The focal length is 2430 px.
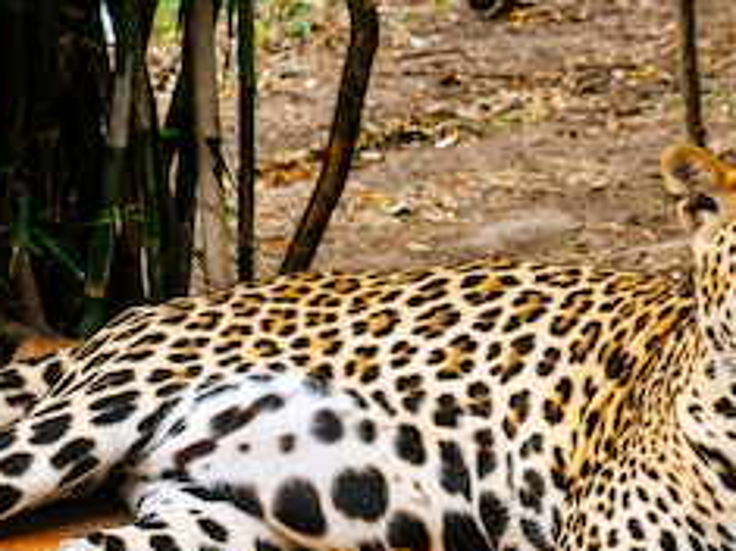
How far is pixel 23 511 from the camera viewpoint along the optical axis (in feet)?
13.5

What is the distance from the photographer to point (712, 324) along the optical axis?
3719mm

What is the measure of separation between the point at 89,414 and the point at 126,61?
0.73 m

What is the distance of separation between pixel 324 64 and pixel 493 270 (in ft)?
16.9

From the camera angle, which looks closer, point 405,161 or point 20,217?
point 20,217

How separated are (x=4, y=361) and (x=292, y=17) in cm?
573

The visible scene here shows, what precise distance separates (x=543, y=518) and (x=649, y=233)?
360cm

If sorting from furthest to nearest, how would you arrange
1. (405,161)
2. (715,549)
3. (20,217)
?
(405,161), (20,217), (715,549)

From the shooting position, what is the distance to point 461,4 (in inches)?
407

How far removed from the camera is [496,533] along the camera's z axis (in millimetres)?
4074

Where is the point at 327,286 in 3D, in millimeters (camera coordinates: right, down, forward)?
(-76, 21, 4543)

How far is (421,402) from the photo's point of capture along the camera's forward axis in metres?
4.19

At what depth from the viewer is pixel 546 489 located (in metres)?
4.07

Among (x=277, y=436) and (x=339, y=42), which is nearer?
(x=277, y=436)

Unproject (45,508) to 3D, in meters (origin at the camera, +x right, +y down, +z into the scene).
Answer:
(-0.56, 0.40, 4.19)

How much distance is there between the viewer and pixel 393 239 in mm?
7726

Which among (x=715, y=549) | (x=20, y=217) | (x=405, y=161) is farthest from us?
(x=405, y=161)

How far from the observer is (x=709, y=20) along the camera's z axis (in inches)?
388

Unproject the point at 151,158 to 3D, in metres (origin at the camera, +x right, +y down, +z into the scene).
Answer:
(-0.41, -0.22, 4.68)

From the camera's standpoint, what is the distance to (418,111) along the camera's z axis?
29.6 feet

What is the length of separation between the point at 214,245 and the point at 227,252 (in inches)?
1.6

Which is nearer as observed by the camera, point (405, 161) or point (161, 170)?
point (161, 170)

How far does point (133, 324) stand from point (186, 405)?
0.30 meters
